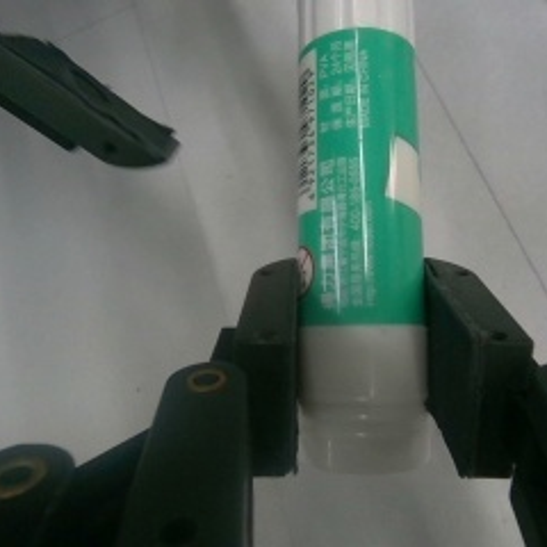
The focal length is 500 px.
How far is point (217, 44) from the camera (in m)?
0.192
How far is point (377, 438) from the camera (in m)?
0.077
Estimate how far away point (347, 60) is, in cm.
7.9
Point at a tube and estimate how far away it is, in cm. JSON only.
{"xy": [365, 429], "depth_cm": 7.6}
